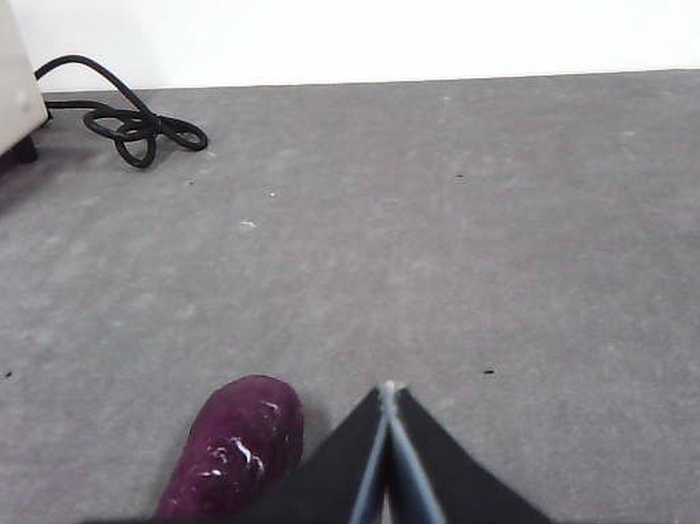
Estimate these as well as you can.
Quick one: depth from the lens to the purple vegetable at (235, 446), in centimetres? About 22.4 cm
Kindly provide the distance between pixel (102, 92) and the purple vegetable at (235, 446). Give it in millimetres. About 676 mm
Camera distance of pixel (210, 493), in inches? About 8.2 in
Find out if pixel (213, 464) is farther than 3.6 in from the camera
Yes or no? Yes
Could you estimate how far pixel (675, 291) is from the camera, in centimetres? About 35.1 cm
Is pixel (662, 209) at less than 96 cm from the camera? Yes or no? Yes
